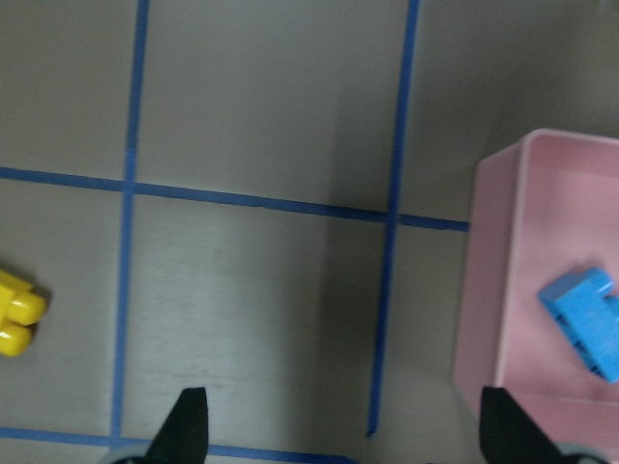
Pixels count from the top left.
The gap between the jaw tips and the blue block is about 320 millimetres.
